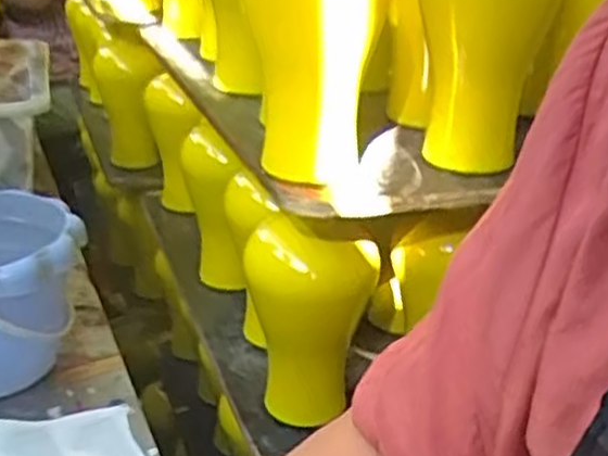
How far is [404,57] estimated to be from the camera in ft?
2.28

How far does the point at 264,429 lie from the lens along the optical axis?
0.70 metres

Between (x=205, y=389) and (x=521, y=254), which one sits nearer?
(x=521, y=254)

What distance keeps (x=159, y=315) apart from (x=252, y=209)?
0.66 m

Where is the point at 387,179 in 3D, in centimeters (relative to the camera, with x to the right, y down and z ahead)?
(5.9, -3.4, 59.5)

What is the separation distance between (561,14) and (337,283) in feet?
0.82

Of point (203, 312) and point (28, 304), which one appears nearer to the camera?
point (28, 304)

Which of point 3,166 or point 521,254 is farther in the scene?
point 3,166

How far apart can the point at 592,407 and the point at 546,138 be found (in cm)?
8.3

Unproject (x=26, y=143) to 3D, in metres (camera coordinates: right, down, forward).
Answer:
(-0.270, -0.081, 0.829)

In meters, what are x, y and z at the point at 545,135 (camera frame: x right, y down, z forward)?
(0.075, -0.029, 0.262)

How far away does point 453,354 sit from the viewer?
299 millimetres

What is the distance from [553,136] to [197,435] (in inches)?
38.56

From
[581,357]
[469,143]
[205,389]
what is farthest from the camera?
[205,389]

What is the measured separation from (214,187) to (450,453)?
23.99 inches

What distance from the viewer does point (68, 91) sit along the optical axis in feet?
8.45

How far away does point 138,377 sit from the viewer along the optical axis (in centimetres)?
134.2

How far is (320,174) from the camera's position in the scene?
1.873ft

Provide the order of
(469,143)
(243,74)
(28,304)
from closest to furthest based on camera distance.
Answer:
(28,304), (469,143), (243,74)

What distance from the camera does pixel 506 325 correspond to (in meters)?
0.27

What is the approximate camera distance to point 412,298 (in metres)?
0.70

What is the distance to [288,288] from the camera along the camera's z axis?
0.64 meters

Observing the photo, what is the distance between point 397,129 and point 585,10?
0.17 m
